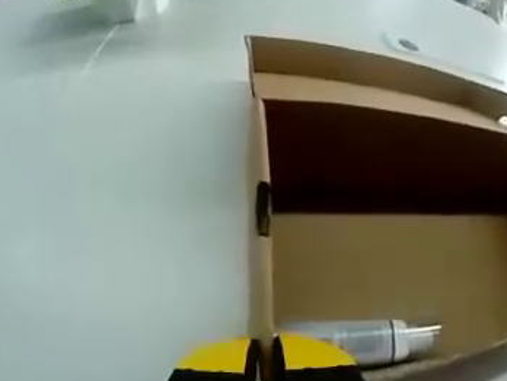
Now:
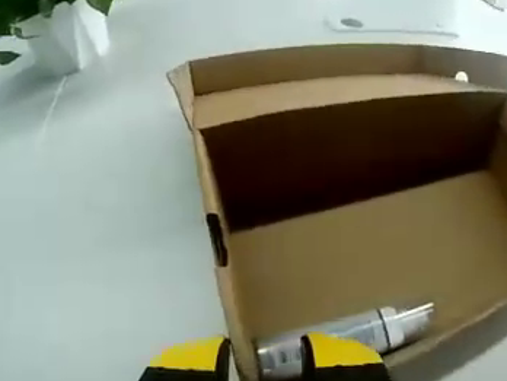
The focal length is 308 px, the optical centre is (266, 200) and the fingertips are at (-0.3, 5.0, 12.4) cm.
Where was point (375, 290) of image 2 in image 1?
[389, 301]
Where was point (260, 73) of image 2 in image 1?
[320, 66]
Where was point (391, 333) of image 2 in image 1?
[397, 346]
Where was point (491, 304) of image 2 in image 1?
[488, 342]
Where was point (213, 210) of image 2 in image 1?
[265, 179]
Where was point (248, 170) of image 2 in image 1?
[299, 153]
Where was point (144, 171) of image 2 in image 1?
[185, 133]
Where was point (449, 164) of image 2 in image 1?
[477, 200]
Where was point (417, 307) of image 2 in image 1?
[426, 326]
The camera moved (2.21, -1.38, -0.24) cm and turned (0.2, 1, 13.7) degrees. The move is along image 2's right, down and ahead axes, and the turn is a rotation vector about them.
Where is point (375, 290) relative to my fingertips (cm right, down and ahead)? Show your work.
In image 1: (389, 301)
Lens distortion: too large to triangulate
Depth ≈ 20.9 cm
Right of the camera ≈ 8.0 cm
Down from the camera ≈ 6.6 cm
Offset = (right, down, depth) - fingertips = (8.0, 6.6, 20.9) - (-0.3, 5.0, 12.4) = (8.3, 1.6, 8.5) cm
Between the fingers? no
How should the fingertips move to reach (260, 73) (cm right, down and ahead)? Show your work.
In image 1: (320, 66)
Lens distortion: too large to triangulate
Depth ≈ 31.5 cm
Right of the camera ≈ -0.7 cm
Down from the camera ≈ -13.7 cm
Offset = (right, down, depth) - fingertips = (-0.7, -13.7, 31.5) - (-0.3, 5.0, 12.4) = (-0.4, -18.7, 19.1) cm
Between the fingers? no
